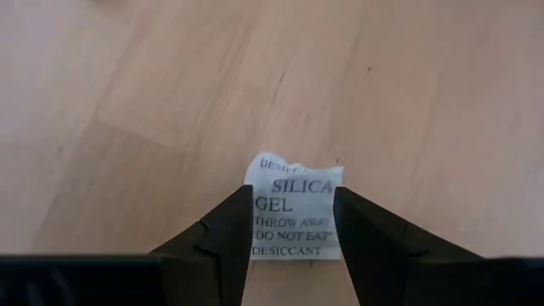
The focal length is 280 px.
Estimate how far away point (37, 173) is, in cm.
10.7
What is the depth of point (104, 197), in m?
0.110
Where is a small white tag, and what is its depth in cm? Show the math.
Location: (295, 236)
Edge pixels: (293, 164), (293, 259)
Size in the image = 259 - 164 = 95 px
Actual size: about 4.1 cm
Distance from the camera = focal length * actual size / size in the image = 280 * 4.1 / 95 = 12.1 cm
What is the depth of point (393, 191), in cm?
12.9
